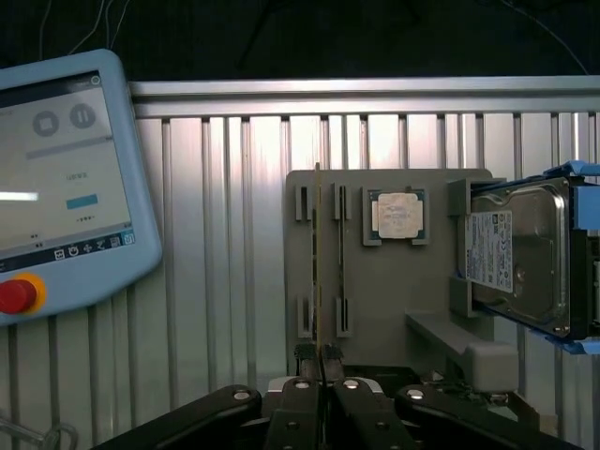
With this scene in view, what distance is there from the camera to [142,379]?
1.208ft

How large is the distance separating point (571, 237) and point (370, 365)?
7.76 inches

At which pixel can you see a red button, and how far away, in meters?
(16, 296), 0.307 meters

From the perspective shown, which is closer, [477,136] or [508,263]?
[508,263]

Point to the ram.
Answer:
[319,254]

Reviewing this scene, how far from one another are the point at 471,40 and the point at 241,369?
50.86 inches

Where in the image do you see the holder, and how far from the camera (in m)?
[394,300], 0.365 m

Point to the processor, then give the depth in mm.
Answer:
(396, 216), 352 mm

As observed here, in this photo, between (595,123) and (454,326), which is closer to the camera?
(454,326)

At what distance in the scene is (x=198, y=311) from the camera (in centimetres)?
36.8

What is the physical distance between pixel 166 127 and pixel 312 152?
5.91 inches

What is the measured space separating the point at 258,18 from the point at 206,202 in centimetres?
94.5

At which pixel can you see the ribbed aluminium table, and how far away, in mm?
(226, 235), 369 mm

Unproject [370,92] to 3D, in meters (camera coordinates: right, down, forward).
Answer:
(0.073, -0.139, 0.374)

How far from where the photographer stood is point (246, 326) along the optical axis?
0.37 m

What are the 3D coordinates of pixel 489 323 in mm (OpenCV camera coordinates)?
(192, 95, 369)

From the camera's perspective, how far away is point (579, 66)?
1.23 m

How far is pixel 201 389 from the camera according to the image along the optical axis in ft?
1.21

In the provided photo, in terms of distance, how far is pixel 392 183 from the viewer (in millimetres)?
366

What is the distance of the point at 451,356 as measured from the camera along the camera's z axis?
0.27 m

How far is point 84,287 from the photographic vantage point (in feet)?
1.08

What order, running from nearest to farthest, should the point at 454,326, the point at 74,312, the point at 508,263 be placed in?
1. the point at 508,263
2. the point at 454,326
3. the point at 74,312
